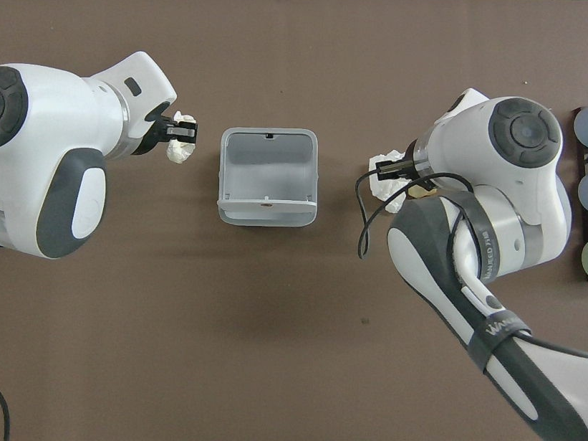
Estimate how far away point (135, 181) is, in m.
0.886
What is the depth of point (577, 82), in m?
0.912
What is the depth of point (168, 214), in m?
0.870
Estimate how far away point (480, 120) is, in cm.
47.5
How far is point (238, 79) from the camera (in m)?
0.905
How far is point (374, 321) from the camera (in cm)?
84.9
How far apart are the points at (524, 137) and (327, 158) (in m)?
0.455
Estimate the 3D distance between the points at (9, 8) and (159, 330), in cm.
66.4
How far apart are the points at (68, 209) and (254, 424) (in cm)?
55.5
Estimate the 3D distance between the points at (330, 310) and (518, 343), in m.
0.467
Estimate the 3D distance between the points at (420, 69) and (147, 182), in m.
0.546
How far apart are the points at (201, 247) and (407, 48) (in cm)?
53.0
